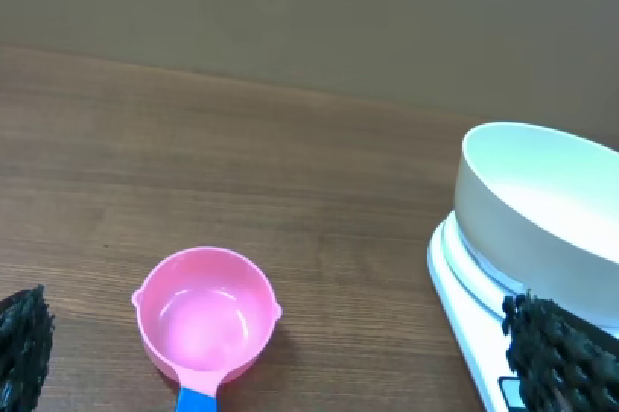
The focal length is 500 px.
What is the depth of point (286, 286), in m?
0.335
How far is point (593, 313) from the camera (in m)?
0.275
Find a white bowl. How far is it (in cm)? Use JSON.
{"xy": [575, 219], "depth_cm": 38.6}
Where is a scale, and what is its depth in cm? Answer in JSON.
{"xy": [475, 288], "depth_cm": 31.9}
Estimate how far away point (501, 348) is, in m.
0.290
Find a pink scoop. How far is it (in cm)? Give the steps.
Pixel: (207, 309)
Edge pixels: (179, 253), (235, 378)
Apparent span = √((235 - 179)² + (378 - 253)²) = 137 px
Real span ≈ 7.4 cm
Depth = focal length × real span / apparent span = 500 × 7.4 / 137 = 27.0 cm
